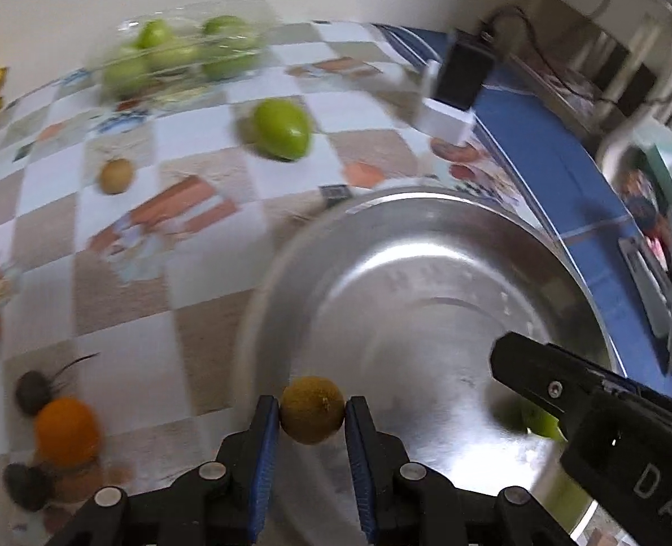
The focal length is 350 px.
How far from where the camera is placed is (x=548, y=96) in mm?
427

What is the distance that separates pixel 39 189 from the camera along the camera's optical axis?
0.675 ft

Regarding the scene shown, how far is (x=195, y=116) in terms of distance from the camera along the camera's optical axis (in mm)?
261

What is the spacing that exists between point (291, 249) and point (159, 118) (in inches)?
7.86

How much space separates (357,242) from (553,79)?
0.522 metres

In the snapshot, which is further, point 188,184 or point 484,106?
point 484,106

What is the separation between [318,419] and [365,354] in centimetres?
7.1

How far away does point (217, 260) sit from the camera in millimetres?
199

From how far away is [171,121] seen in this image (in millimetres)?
255

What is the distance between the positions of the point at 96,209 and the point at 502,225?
28.2 cm

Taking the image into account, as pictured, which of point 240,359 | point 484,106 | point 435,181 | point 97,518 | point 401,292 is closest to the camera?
point 97,518

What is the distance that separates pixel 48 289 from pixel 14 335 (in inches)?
1.61

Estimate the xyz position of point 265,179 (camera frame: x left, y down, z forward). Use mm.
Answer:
(48, -66, 234)

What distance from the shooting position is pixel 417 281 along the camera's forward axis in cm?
21.1

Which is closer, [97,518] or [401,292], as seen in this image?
[97,518]

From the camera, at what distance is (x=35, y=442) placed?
125 millimetres

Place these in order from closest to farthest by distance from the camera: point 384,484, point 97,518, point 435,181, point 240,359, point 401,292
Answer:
point 97,518, point 384,484, point 240,359, point 401,292, point 435,181

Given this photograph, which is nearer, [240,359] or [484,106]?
[240,359]

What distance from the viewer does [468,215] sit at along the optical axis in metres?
0.215

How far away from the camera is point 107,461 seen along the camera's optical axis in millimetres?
133

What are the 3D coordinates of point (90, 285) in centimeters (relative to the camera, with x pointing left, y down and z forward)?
(15.2, 0.4, 17.8)

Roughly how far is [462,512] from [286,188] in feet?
0.701

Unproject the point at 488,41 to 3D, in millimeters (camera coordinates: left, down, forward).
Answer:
(-126, -190, 215)
